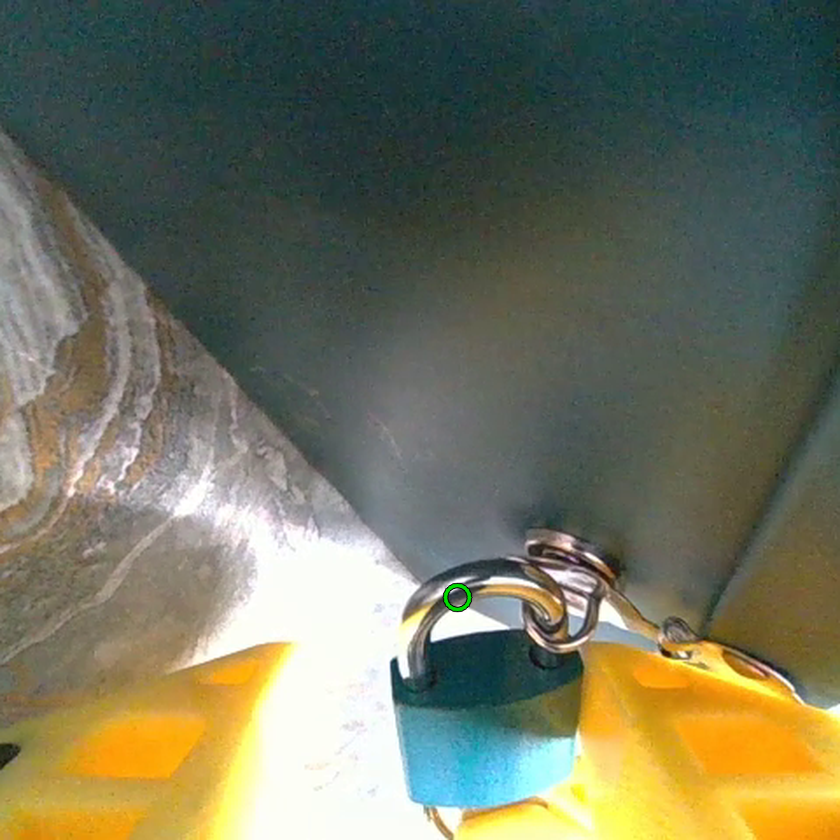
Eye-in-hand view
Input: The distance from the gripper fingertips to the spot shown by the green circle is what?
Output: approx. 0.5 in
